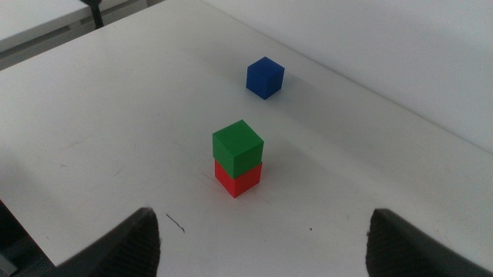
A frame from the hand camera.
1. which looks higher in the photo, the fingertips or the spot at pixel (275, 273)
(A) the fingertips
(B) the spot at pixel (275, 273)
(A)
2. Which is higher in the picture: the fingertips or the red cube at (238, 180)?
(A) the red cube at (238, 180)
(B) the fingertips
(A)
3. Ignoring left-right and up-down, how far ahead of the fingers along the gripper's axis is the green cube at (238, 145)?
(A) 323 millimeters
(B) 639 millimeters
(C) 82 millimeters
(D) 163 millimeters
(A)
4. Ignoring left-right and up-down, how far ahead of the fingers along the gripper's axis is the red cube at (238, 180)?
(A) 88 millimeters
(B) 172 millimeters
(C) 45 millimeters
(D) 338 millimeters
(D)
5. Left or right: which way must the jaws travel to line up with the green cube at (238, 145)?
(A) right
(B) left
(B)
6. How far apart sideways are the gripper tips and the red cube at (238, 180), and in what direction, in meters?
left 0.017 meters
